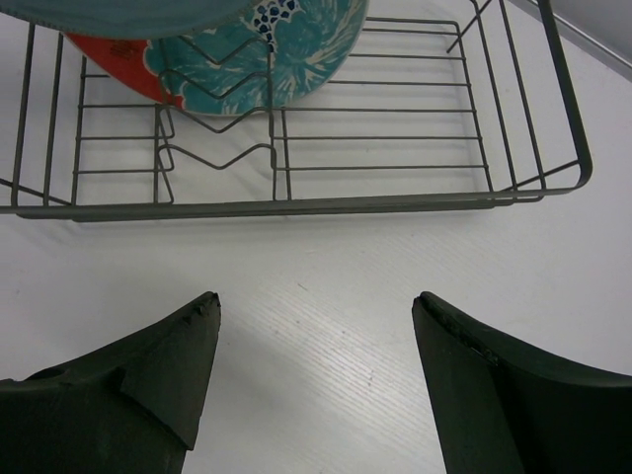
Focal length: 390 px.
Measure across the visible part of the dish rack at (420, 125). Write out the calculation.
Physical size ≈ 41.7 cm
Opposite edges: (17, 124), (575, 99)
Size in pixels = √((575 − 17)² + (124 − 99)²) = 559 px
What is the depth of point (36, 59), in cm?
34.5
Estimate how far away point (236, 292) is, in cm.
32.1
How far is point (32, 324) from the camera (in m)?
0.292
